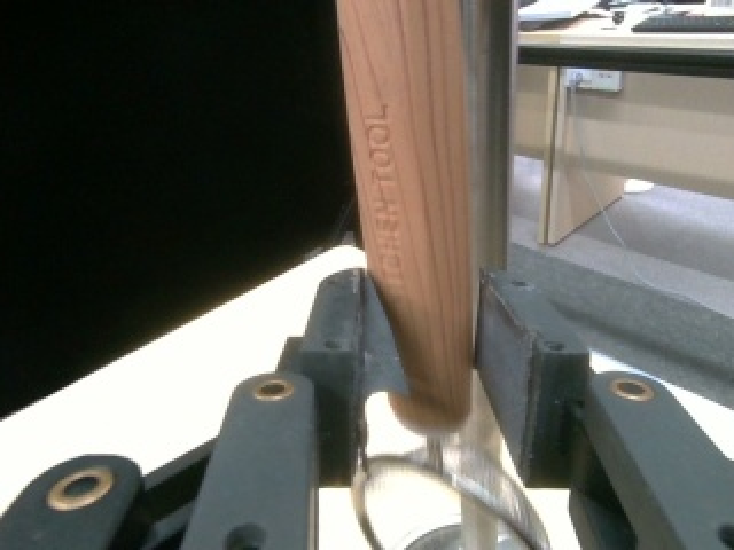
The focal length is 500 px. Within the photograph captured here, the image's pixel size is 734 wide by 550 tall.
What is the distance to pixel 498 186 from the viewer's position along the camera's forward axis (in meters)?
0.156

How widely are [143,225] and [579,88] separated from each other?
4.516 feet

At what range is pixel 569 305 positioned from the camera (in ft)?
5.675

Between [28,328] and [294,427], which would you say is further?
[28,328]

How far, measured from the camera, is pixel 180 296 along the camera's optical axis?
4.072 ft

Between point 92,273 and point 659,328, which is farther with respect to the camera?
point 659,328

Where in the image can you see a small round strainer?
(441, 491)

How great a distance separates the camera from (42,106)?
0.926 meters

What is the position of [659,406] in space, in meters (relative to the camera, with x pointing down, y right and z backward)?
(0.017, 0.039, -0.065)

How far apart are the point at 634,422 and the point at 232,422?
5.0 centimetres

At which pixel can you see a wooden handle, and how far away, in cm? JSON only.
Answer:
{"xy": [409, 195], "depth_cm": 8.9}

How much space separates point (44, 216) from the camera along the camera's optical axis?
38.86 inches

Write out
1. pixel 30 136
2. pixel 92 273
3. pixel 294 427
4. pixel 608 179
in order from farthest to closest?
pixel 608 179 > pixel 92 273 > pixel 30 136 > pixel 294 427

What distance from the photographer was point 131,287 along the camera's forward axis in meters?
1.153

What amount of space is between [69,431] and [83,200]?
2.194ft

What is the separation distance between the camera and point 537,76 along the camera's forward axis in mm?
1657

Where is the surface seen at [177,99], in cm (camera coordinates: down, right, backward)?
(-38.1, -41.0, -108.6)

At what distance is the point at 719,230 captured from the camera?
6.484 feet

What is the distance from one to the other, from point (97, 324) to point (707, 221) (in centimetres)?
224.5
